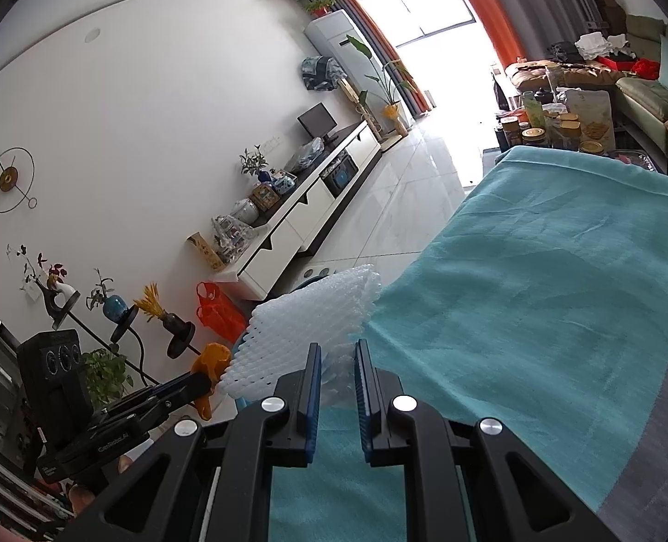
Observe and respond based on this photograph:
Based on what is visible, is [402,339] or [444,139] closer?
[402,339]

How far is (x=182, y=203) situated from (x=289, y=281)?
2.996 ft

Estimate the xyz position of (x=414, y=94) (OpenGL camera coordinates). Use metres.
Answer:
(0.982, 2.198, -2.929)

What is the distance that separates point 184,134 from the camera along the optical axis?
1648 millimetres

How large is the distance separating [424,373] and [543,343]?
7.3cm

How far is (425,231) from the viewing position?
151.1 cm

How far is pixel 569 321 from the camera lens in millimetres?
119

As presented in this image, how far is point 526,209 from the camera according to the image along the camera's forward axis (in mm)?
192

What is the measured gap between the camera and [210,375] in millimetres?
187

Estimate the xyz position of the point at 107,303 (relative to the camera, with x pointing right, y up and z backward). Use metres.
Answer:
(-1.070, -0.138, -1.017)

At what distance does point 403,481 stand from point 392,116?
10.907 ft

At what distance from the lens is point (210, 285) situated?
1.613 metres

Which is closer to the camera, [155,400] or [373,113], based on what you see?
[155,400]

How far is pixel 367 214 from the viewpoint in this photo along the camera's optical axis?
1993 mm

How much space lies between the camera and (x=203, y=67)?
1.706m

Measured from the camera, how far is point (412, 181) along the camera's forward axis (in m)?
2.003

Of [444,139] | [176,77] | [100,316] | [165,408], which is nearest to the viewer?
[165,408]

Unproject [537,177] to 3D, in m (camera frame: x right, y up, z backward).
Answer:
(0.191, 0.091, -0.207)

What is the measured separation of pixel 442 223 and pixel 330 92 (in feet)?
7.378

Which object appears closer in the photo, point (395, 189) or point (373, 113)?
point (395, 189)

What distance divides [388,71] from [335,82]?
0.752 meters

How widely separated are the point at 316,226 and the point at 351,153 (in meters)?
0.851

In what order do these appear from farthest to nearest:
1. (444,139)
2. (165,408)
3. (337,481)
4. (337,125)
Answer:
(337,125)
(444,139)
(165,408)
(337,481)
